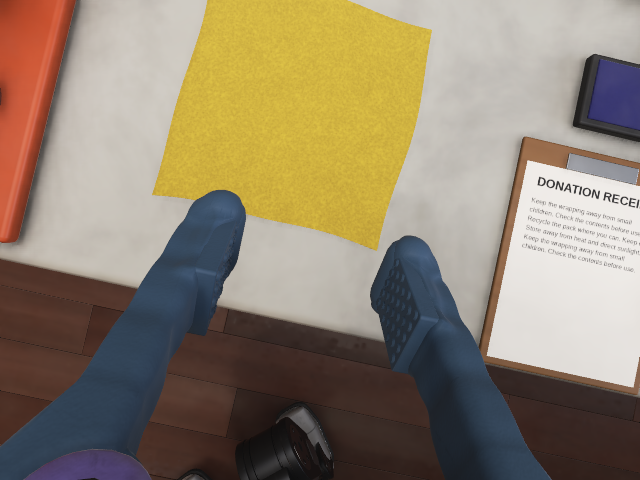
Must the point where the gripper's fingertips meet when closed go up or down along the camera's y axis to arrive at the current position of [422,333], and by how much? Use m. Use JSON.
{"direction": "down", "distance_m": 0.021}

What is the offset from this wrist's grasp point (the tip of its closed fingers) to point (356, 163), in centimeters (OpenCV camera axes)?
(3.8, -7.7, 23.9)

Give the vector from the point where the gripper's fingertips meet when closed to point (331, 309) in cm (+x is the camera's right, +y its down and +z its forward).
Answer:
(1.4, 6.1, 23.7)

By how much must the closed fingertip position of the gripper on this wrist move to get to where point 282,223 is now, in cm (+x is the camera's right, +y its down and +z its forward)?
(-3.3, -2.0, 23.7)

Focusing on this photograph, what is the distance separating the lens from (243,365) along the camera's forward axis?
110.1 cm

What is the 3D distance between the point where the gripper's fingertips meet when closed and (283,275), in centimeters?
24.0

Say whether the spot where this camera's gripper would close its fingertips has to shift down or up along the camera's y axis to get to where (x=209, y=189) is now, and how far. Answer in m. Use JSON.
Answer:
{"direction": "up", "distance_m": 0.052}

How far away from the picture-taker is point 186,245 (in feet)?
0.338

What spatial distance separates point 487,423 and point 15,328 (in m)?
1.347

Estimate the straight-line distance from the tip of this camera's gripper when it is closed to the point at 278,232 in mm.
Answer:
240

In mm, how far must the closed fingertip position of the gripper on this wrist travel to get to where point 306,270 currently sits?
239

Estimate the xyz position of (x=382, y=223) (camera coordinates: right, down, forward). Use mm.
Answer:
(59, -16, 374)

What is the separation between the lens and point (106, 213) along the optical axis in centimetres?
36.8

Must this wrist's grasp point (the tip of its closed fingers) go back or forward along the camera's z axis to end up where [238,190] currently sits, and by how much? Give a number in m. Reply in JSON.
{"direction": "forward", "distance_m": 0.235}

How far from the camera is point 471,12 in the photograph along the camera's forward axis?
383 millimetres

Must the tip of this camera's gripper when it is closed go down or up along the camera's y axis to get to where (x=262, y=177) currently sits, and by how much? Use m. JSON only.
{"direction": "up", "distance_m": 0.064}

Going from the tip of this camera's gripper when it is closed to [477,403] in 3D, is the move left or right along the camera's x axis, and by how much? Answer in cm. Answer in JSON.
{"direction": "right", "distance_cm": 3.6}

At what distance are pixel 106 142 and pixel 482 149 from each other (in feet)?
1.173

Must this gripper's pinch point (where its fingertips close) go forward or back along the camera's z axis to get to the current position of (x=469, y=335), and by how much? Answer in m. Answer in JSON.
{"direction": "back", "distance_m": 0.032}

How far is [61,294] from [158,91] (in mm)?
958
